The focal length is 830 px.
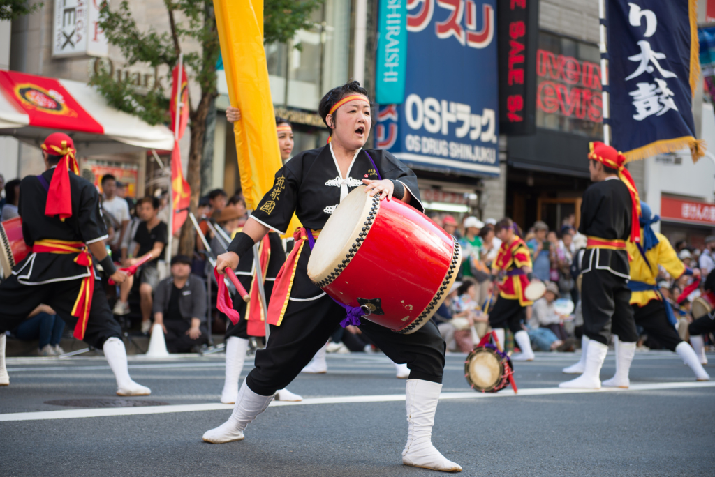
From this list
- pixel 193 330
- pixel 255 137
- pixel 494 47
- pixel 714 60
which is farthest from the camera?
pixel 494 47

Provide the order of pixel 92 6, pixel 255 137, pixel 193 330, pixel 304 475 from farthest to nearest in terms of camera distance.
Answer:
pixel 92 6 > pixel 193 330 > pixel 255 137 > pixel 304 475

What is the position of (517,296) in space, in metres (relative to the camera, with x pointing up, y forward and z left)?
(-0.74, 10.64, -2.05)

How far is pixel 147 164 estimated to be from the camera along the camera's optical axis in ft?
50.3

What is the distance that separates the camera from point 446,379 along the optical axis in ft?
26.5

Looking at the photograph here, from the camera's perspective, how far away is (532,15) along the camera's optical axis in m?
21.3

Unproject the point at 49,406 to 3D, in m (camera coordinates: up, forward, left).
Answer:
(-1.07, 5.29, 1.96)

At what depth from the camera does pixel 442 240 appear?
12.0 feet

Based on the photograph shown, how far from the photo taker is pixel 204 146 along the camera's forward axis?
15.7 m

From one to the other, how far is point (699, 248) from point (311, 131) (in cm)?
1372

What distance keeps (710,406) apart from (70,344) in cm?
715

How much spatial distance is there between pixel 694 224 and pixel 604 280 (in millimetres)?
23193

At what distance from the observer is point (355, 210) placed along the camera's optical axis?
3.57m

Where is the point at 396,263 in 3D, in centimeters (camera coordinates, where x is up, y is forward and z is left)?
(-11, 350, -16)

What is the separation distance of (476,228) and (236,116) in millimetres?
9898

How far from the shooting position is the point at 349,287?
3559 mm

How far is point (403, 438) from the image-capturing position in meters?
4.68

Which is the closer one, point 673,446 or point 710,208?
point 673,446

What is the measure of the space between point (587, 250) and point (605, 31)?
3682mm

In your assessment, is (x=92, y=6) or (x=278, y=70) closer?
(x=92, y=6)

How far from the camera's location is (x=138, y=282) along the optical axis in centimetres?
1098

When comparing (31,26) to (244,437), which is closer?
(244,437)

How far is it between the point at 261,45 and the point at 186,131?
11.0 meters
